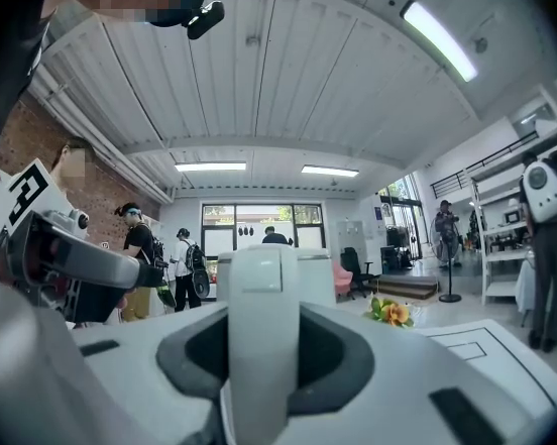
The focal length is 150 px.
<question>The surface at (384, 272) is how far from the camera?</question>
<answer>Roughly 366.3 centimetres from the viewpoint.</answer>
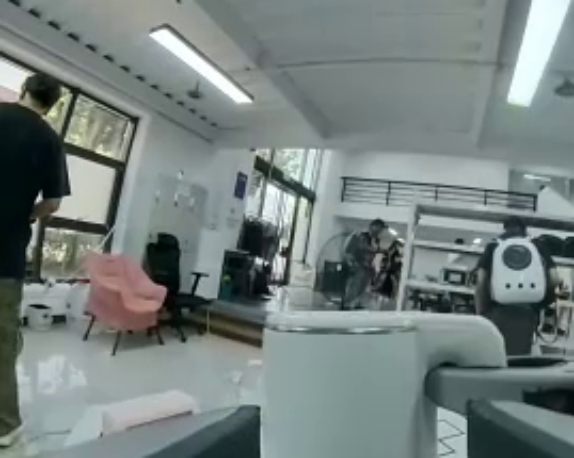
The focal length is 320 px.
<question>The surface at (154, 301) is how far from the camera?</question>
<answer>Roughly 313.9 centimetres from the viewpoint.</answer>
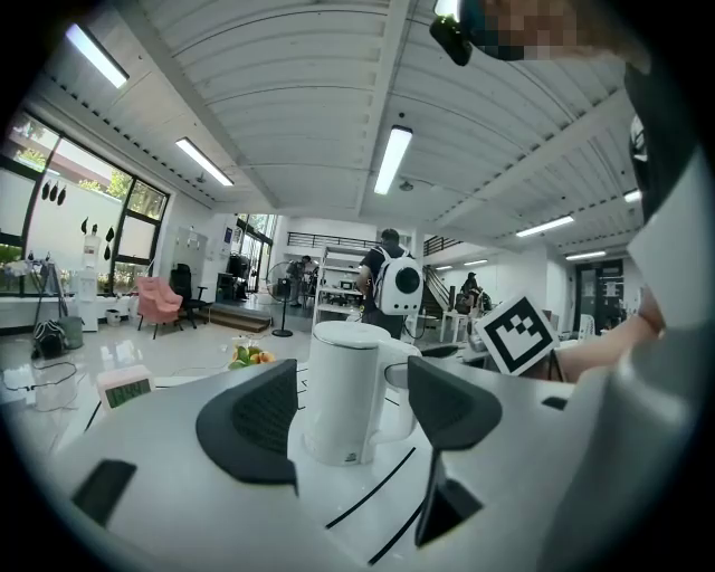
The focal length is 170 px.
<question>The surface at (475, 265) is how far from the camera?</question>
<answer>Roughly 491.9 centimetres from the viewpoint.</answer>
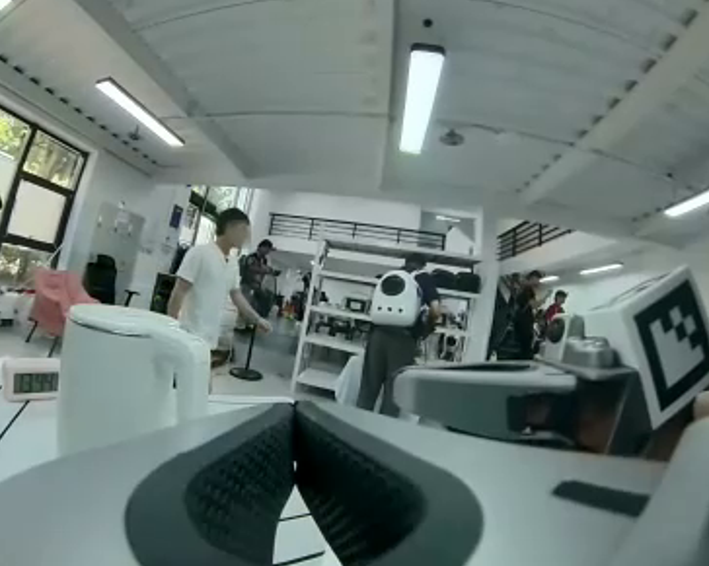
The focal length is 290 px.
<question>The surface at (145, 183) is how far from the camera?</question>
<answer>Roughly 389.8 centimetres from the viewpoint.</answer>
